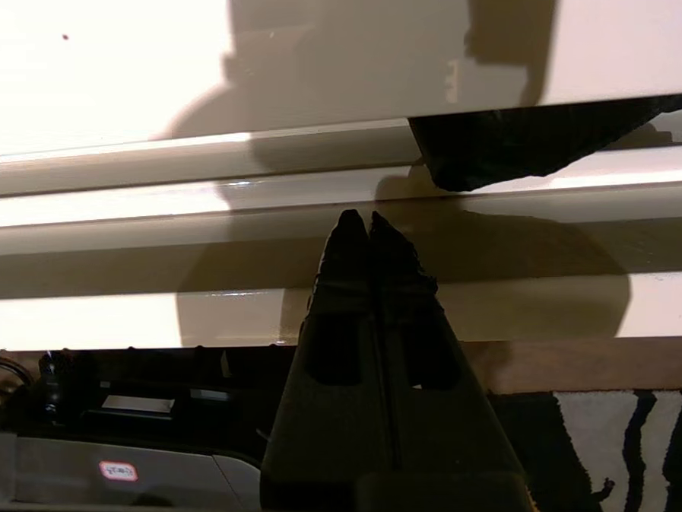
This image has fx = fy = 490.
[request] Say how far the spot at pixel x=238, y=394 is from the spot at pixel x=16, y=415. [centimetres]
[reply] ~20.4 cm
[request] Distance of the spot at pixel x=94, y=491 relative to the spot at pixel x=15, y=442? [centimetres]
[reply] ~8.3 cm
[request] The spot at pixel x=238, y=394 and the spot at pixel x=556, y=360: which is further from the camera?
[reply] the spot at pixel x=556, y=360
